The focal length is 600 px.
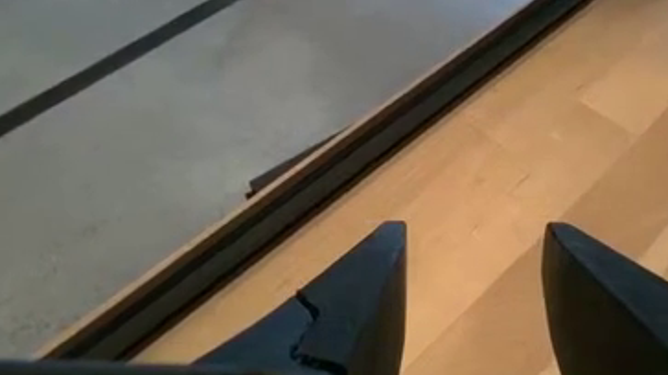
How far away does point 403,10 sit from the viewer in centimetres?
174.7

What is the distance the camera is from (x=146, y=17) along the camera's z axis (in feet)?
6.058

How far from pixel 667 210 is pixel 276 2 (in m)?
1.647

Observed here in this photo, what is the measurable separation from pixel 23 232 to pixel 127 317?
1.261 meters

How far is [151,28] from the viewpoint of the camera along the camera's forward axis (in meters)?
1.808

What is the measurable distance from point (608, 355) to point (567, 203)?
10.94 inches

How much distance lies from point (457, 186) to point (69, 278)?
1195mm

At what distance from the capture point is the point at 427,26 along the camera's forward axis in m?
1.691

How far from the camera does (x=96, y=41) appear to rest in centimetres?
179.8

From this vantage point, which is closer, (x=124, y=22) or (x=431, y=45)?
(x=431, y=45)

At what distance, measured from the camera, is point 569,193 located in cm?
33.9

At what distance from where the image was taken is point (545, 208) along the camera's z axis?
33.5cm

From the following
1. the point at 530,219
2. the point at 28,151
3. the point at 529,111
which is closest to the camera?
the point at 530,219

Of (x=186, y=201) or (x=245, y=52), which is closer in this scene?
(x=186, y=201)

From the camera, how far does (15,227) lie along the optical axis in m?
1.444

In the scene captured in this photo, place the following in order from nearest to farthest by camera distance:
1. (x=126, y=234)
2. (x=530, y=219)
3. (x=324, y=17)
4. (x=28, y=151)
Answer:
1. (x=530, y=219)
2. (x=126, y=234)
3. (x=28, y=151)
4. (x=324, y=17)

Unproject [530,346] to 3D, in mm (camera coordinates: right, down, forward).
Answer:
(98, 79, 292)

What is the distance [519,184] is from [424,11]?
1.489 metres

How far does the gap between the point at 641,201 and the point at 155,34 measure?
1687mm

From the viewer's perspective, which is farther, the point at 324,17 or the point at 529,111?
the point at 324,17

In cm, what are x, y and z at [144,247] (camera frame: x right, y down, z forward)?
(-40.8, 12.8, 137.2)

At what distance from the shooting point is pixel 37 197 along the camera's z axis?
58.53 inches

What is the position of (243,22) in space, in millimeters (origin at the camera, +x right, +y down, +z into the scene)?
(-263, -489, 1784)
